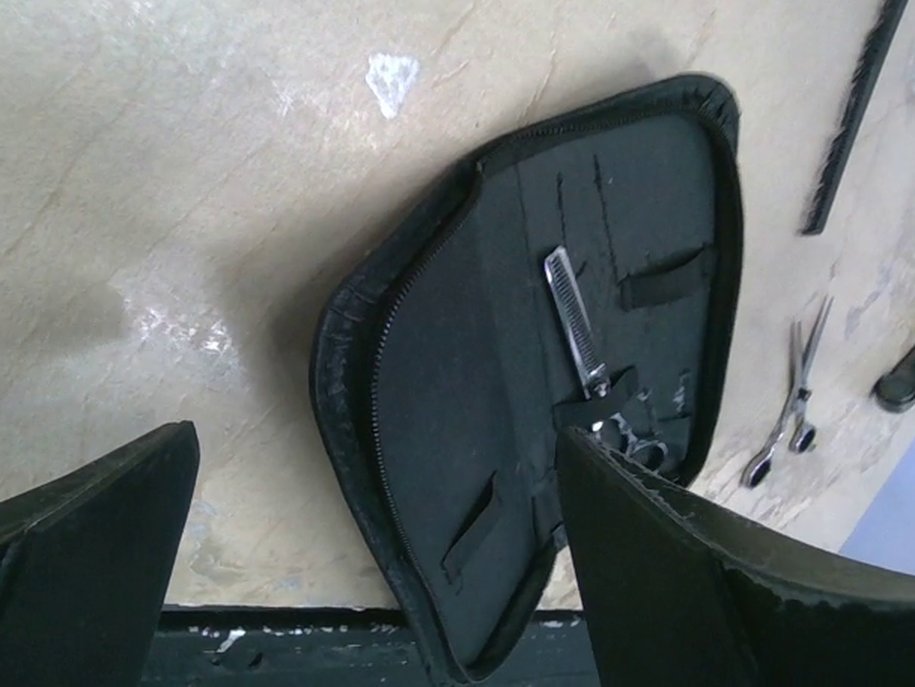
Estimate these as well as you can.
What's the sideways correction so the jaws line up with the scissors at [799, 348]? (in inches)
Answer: It comes to 10.2 in to the right.
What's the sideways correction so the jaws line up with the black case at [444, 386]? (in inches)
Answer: It comes to 0.8 in to the right.
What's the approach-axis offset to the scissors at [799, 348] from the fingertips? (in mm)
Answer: 184 mm in the pointing direction.
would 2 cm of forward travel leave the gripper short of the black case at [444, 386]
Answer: yes
